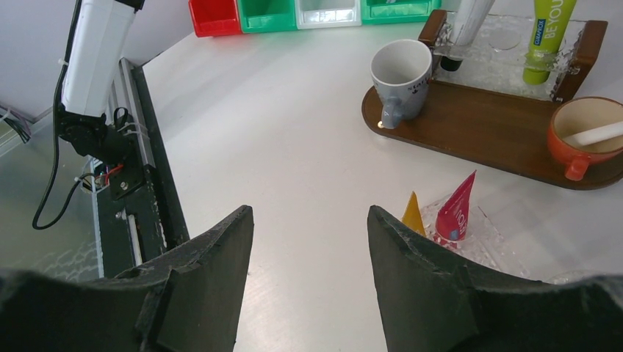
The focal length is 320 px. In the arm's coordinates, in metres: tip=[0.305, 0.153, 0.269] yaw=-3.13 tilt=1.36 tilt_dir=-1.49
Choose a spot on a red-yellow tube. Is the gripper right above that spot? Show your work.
Red-yellow tube: pixel (455, 209)
Spot straight below the gripper: (387, 283)
Error right in the picture ≈ 0.076 m
Error up in the picture ≈ 0.038 m
Picture right, in the arm's axes = (cos(yaw), sin(yaw)) = (cos(-3.13), sin(-3.13)) = (-1.000, -0.012)
Picture up, in the arm's axes = (-sin(yaw), cos(yaw)) = (0.012, -1.000)
Move = error right × picture right + error up × picture up = 0.076 × (-1.000, -0.012) + 0.038 × (0.012, -1.000) = (-0.076, -0.039) m
New position = tip + move = (0.305, 0.153) + (-0.076, -0.039) = (0.229, 0.114) m
Distance to move = √((-0.076)² + (-0.039)²) = 0.085 m
Lined up (within 0.02 m)? 0.085 ≥ 0.02, so no
